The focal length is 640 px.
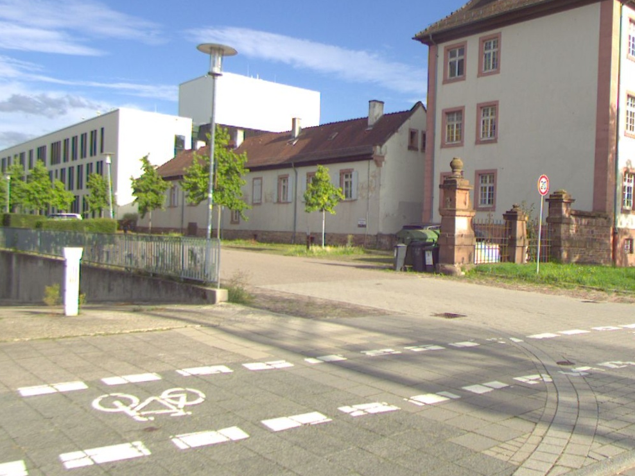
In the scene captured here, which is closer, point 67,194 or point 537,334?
point 537,334

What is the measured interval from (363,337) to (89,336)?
3327mm

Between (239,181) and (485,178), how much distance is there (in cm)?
1840

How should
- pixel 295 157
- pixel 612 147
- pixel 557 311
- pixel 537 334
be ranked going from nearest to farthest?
1. pixel 537 334
2. pixel 557 311
3. pixel 612 147
4. pixel 295 157

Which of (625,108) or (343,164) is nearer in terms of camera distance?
(625,108)

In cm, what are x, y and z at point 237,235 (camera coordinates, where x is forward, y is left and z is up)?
(5101, 624, 16)

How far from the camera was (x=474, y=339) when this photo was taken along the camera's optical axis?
8399mm

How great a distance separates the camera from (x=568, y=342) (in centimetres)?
828

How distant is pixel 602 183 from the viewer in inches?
1041

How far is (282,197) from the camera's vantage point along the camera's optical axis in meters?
46.5

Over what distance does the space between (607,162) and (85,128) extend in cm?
6970

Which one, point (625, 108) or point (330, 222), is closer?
point (625, 108)

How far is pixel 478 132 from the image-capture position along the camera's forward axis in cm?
3184

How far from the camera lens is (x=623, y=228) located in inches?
1061

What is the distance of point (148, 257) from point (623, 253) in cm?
2114

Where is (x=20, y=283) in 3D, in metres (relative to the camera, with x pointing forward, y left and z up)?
(23.50, 10.45, -1.56)

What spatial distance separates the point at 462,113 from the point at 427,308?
75.9ft

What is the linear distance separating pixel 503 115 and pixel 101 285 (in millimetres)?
21243

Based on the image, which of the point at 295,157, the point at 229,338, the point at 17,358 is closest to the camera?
the point at 17,358

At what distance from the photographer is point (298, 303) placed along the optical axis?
1178 cm

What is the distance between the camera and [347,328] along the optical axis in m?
8.98

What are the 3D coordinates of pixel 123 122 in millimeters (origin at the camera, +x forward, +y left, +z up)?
(73040, 21370, 12320)

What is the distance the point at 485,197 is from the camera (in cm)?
3236
